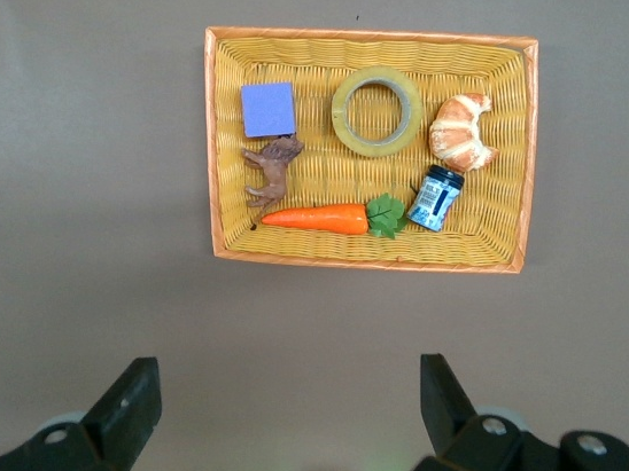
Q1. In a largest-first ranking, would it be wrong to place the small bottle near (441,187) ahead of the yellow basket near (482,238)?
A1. Yes

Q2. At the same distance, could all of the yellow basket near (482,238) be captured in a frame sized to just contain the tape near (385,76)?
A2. No

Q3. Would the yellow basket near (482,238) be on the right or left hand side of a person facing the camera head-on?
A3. Left

